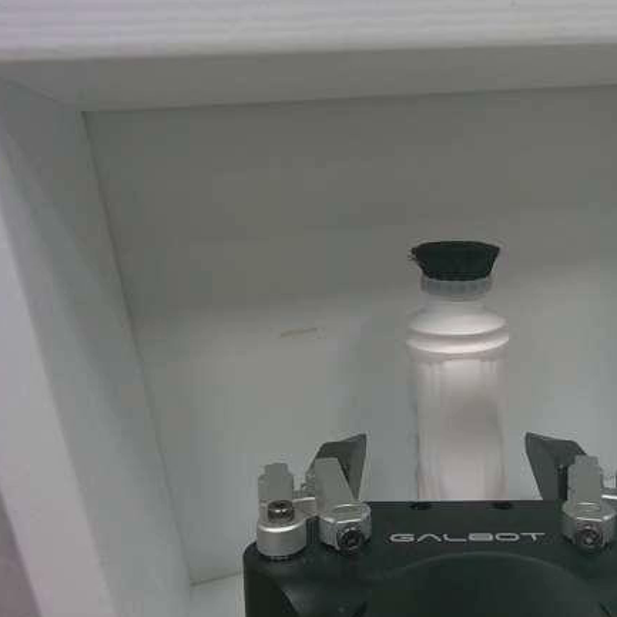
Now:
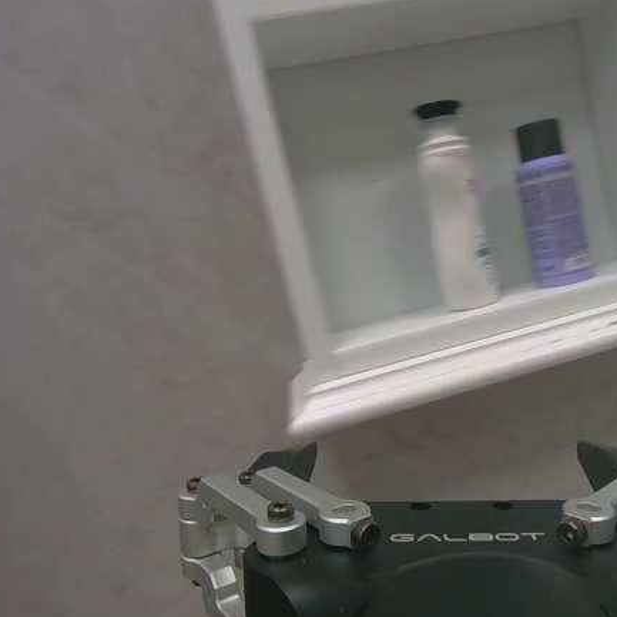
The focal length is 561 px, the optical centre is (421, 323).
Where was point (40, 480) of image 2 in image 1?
out of view
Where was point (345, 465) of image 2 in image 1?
out of view
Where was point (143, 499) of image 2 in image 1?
out of view
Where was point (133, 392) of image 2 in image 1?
out of view
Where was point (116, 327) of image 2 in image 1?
out of view
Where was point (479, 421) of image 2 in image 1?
out of view
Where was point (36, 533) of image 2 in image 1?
out of view
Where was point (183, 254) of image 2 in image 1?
out of view
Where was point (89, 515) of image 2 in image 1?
out of view
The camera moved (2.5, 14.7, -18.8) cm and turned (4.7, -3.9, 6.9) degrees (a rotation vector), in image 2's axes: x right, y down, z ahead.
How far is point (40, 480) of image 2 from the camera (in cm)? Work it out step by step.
Match in image 1: out of view, so can't triangulate
Depth ≈ 39.8 cm
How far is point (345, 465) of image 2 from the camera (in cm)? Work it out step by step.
Match in image 1: out of view, so can't triangulate
Depth ≈ 44.3 cm
